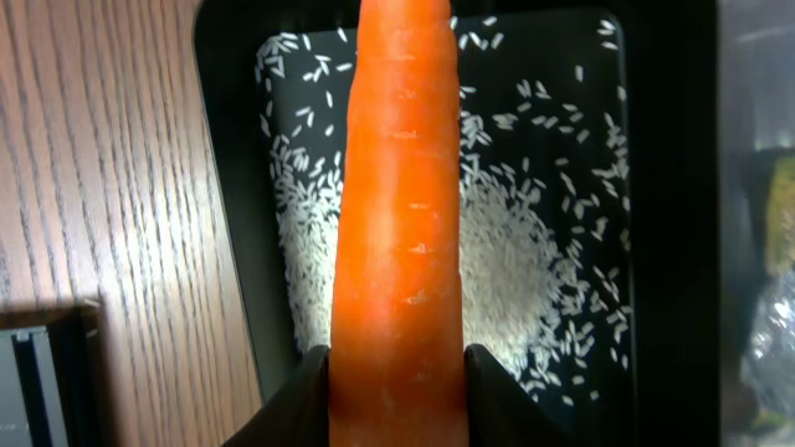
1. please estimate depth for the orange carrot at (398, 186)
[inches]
3.3
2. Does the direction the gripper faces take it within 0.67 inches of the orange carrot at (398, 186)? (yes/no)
No
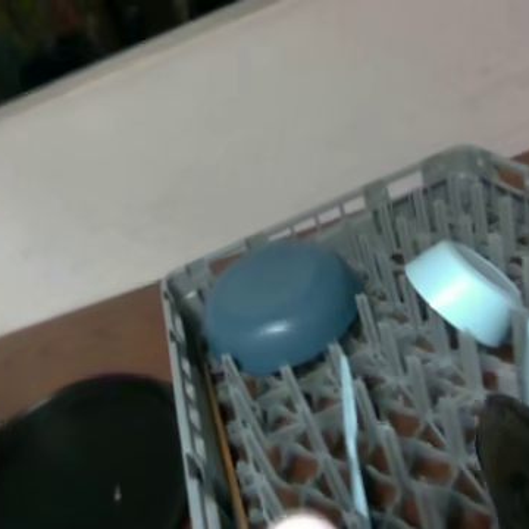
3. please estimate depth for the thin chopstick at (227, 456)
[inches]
19.6
